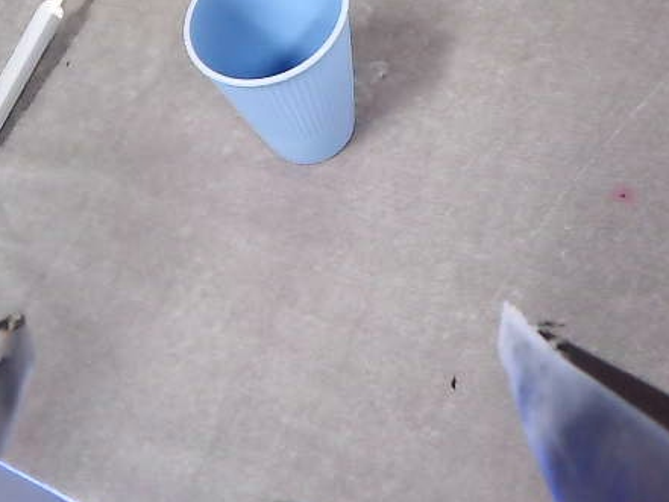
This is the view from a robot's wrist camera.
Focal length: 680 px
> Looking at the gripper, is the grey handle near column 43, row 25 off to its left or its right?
Left.
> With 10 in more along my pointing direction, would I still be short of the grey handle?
Yes.
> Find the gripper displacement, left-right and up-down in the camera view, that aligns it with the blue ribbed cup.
Left 0.1 in, up 1.0 in.
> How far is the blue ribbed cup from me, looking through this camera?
Approximately 14.7 in.
